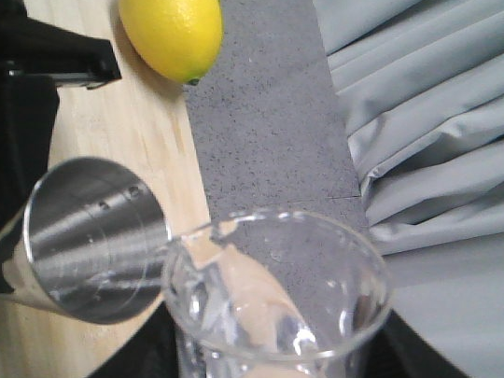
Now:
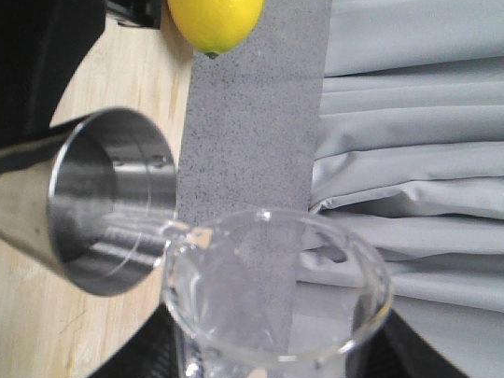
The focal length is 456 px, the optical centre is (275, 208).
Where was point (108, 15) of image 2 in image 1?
[70, 85]
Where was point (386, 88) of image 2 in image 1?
[391, 39]
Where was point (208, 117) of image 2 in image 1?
[221, 137]
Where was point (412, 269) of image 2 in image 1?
[484, 205]
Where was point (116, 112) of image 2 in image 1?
[62, 165]
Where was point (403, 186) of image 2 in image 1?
[442, 127]
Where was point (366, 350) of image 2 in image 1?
on the gripper
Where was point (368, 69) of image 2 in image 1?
[366, 30]
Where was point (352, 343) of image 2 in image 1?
moved
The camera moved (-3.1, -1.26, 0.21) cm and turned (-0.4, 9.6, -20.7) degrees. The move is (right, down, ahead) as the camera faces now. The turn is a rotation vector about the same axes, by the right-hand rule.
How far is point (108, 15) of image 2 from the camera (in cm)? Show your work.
In image 1: (70, 85)
Lens distortion: small
Without the rotation = (70, 85) rotated by (0.4, -9.6, 20.7) degrees = (36, -14)
Parallax in x = 36 - 108 = -72 px
Pixels from centre = 36 - 275 = -239 px
Depth = (focal length * move right - pixels from centre * move ahead) / parallax = (456 * (-3.1) - (-239) * 0.21) / (-72) = (-1413.6 - (-50.19)) / (-72) = -1363.41 / (-72) = 18.9 cm
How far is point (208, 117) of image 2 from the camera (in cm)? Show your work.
In image 1: (221, 137)
Lens distortion: small
Without the rotation = (221, 137) rotated by (0.4, -9.6, 20.7) degrees = (173, 103)
Parallax in x = 173 - 208 = -35 px
Pixels from centre = 173 - 275 = -102 px
Depth = (focal length * move right - pixels from centre * move ahead) / parallax = (456 * (-3.1) - (-102) * 0.21) / (-35) = (-1413.6 - (-21.42)) / (-35) = -1392.18 / (-35) = 39.8 cm
